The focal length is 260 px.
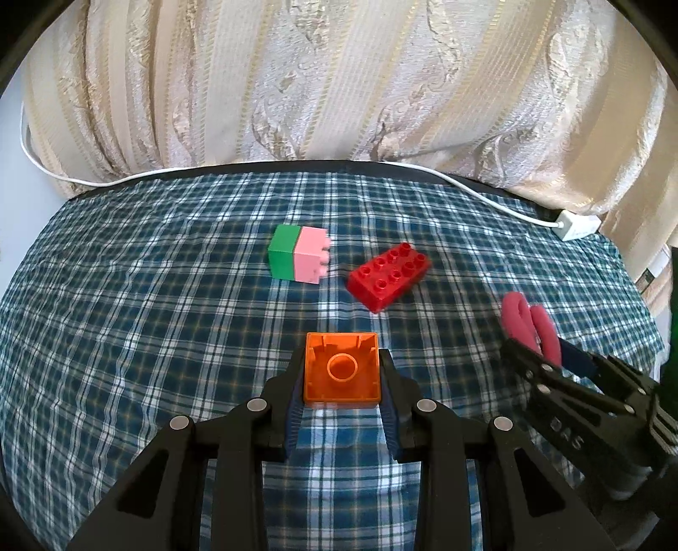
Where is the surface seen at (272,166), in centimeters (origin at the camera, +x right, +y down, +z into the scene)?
(-9.5, -17.1, 33.4)

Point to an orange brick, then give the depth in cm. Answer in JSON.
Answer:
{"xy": [341, 370], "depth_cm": 10.8}

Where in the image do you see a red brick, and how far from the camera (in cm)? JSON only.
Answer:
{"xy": [389, 276], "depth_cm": 18.8}

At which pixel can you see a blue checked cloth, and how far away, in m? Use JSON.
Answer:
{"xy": [170, 339], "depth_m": 0.159}

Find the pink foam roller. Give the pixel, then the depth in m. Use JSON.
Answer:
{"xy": [530, 326], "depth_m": 0.157}

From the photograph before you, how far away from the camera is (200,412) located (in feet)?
0.428

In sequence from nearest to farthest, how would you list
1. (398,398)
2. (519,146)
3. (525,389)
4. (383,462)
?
1. (398,398)
2. (383,462)
3. (525,389)
4. (519,146)

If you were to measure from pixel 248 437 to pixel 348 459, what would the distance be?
0.087 metres

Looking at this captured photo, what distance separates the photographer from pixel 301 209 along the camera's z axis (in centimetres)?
26.6

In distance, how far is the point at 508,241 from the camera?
27.1 centimetres

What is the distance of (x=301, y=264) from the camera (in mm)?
189

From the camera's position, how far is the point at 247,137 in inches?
12.14

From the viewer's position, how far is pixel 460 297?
0.207m

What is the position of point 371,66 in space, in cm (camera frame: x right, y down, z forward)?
(3.9, -27.0, 23.3)

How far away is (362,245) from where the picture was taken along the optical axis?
9.27 inches

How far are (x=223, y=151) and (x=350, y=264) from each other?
0.277 metres

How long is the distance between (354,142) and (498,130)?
200mm

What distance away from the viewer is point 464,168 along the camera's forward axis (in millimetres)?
335

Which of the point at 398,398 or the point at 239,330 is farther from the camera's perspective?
the point at 239,330

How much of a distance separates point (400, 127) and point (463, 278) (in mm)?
224

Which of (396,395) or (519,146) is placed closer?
(396,395)
